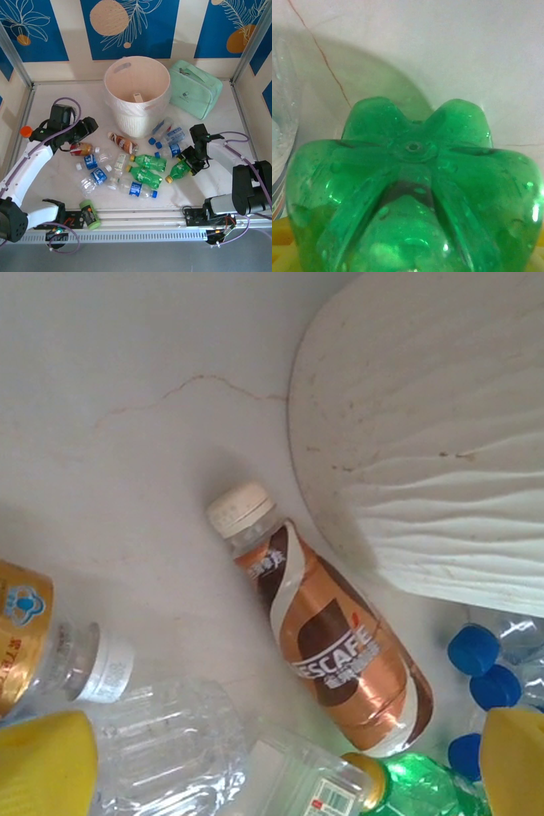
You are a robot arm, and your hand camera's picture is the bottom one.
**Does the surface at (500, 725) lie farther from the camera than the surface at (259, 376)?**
no

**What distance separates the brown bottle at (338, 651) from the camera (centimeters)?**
26.7 cm

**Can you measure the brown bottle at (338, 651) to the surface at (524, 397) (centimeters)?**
14.8 cm

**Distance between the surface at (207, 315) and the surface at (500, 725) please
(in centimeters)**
25.8 cm

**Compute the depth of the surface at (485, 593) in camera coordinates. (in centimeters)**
25.6 cm

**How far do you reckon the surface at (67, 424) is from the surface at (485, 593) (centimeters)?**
21.5 cm

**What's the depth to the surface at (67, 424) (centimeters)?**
24.1 cm

